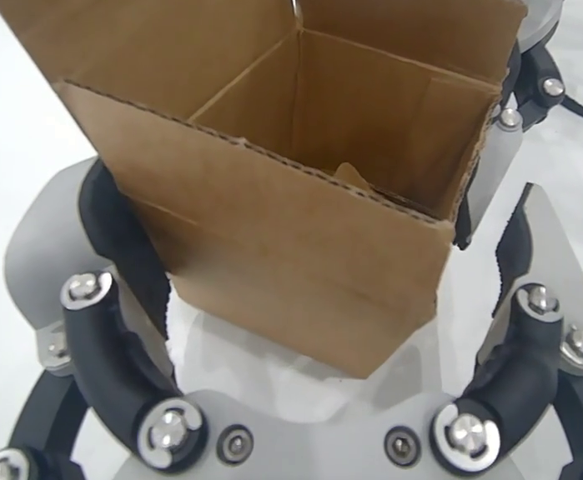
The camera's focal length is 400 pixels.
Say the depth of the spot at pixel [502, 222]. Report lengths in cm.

Roughly 19 centimeters

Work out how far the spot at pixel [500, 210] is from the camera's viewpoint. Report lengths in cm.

Roughly 19 centimeters

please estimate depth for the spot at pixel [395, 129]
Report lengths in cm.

Roughly 14 centimeters

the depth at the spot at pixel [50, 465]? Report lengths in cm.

Roughly 8 centimeters

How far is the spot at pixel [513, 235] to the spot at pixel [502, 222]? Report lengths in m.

Roughly 0.10 meters

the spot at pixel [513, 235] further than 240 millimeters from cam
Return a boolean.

False

